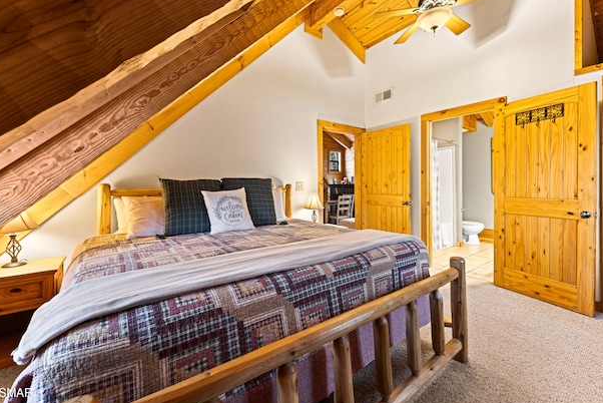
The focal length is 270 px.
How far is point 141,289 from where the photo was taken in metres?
1.00

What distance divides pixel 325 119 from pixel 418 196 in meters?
1.71

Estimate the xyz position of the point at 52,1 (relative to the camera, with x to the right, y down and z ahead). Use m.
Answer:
(-0.28, -0.23, 0.31)

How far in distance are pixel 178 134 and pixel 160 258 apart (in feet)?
5.66

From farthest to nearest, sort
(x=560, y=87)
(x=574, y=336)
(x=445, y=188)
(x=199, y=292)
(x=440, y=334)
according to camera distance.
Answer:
1. (x=445, y=188)
2. (x=560, y=87)
3. (x=574, y=336)
4. (x=440, y=334)
5. (x=199, y=292)

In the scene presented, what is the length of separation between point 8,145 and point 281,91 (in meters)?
3.32

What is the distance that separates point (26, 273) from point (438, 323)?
8.32 feet

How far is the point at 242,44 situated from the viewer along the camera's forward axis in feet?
5.02

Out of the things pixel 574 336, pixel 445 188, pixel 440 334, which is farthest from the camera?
pixel 445 188

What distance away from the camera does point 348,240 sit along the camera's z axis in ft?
5.61

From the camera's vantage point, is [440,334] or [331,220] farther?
[331,220]

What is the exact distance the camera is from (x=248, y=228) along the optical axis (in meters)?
2.38

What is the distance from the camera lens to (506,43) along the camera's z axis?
277 centimetres

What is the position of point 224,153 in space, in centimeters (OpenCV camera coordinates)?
(-87, -54, 309)

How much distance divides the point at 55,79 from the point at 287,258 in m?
1.10

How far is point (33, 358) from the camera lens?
0.82 meters

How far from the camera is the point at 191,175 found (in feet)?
9.54

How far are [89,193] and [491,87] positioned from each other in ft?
13.7

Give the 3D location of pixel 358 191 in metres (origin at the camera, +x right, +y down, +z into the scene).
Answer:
(0.94, -0.16, 4.41)

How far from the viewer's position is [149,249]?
5.63ft

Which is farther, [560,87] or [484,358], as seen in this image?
[560,87]

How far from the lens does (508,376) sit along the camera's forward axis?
1549 millimetres

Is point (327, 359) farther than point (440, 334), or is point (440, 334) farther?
point (440, 334)
